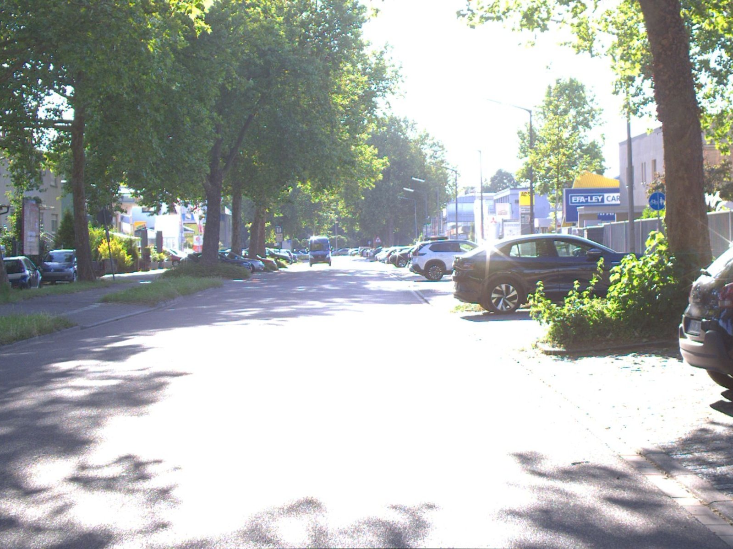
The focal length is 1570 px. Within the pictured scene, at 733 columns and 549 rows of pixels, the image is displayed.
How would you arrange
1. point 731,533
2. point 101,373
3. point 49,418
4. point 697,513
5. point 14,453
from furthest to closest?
1. point 101,373
2. point 49,418
3. point 14,453
4. point 697,513
5. point 731,533

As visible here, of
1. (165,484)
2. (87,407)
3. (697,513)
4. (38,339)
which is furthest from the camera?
(38,339)

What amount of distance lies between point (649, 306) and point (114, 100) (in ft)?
111

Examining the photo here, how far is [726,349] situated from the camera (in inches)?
516

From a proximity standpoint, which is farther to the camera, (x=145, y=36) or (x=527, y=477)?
(x=145, y=36)

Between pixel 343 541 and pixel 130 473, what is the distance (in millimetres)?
2576

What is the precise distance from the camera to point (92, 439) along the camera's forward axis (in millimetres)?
11814

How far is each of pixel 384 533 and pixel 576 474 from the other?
2.50 m

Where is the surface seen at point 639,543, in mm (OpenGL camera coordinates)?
(1341, -1315, -7705)

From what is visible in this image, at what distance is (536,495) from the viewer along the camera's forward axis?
9150 mm

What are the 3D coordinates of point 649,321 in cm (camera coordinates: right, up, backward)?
(363, -60, -2010)

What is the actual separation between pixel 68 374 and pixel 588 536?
11509 millimetres

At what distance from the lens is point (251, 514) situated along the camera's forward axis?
27.8ft

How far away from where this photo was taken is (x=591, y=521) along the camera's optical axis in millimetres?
8462

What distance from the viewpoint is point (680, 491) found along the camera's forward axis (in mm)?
9444

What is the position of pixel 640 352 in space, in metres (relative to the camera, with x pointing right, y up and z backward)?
(3.37, -0.96, -19.31)

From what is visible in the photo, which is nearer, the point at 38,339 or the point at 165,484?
the point at 165,484

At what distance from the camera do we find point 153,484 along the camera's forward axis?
31.1 ft

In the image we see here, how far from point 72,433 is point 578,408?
15.2 feet

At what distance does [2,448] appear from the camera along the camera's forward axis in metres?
11.5

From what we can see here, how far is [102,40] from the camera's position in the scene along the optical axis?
4001 centimetres

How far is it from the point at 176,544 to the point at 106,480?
2136 millimetres

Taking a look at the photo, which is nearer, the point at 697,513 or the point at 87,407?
the point at 697,513
